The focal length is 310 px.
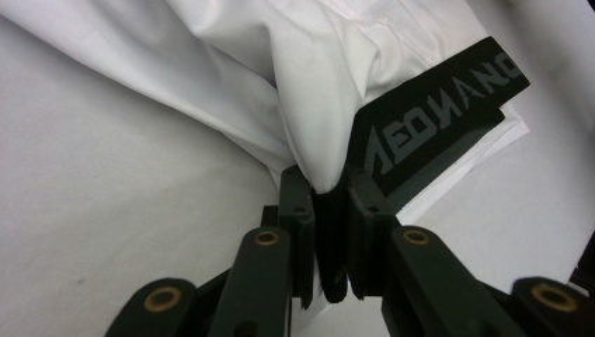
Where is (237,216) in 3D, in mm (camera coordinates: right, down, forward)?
(-21, 17, 106)

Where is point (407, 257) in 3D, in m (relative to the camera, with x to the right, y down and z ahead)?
(0.022, 0.018, 0.060)

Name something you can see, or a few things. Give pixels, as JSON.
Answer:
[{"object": "white cloth", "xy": [281, 69]}, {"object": "band", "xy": [434, 120]}]

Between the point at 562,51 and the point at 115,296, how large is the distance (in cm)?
35.0

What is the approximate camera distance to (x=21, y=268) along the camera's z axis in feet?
0.259

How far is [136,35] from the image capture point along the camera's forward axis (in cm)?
8.9

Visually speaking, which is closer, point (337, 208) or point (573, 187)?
point (337, 208)

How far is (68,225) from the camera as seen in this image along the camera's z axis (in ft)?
0.280

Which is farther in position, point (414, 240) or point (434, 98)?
point (434, 98)

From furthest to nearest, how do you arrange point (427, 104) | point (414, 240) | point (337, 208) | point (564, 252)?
1. point (564, 252)
2. point (427, 104)
3. point (337, 208)
4. point (414, 240)

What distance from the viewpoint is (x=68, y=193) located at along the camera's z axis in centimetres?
8.7

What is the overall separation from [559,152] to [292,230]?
9.23 inches

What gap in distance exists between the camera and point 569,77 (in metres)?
0.249

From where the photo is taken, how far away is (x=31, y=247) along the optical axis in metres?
0.081

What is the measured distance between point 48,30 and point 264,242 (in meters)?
0.081

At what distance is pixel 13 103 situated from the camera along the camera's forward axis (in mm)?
87

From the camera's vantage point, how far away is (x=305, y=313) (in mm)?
92

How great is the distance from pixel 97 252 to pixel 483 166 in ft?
0.611
